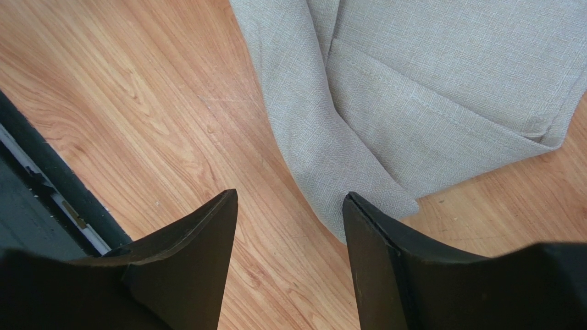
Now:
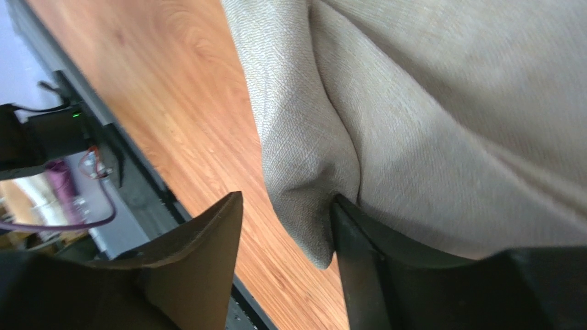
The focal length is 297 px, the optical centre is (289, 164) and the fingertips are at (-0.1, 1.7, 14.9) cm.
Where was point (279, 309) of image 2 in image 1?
[243, 312]
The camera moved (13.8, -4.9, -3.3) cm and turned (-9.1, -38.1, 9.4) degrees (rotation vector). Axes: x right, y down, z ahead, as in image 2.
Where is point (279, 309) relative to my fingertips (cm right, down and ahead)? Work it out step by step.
Same point in image 1: (243, 312)
Lens distortion: small
With the camera's turn undone = (243, 312) rotated by (9.1, 38.1, -9.4) degrees = (476, 262)
Parallax in x = 476 - 279 = 197 px
Pixels from centre = 476 - 289 = 187 px
Depth = (focal length * move right - pixels from centre * move ahead) / parallax = (297 * 13.8 - 187 * (-3.3)) / 197 = (4098.6 - (-617.1)) / 197 = 4715.7 / 197 = 23.9 cm
Right of the camera = (x - centre x) * depth / focal length = (279 - 289) * 23.9 / 297 = -0.8 cm
Down from the camera = (y - centre y) * depth / focal length = (309 - 164) * 23.9 / 297 = 11.7 cm
Offset = (right, down, depth) - fingertips = (-0.8, 11.7, 23.9) - (-0.1, 1.7, 14.9) = (-0.7, 10.0, 9.0) cm
Between the fingers? no
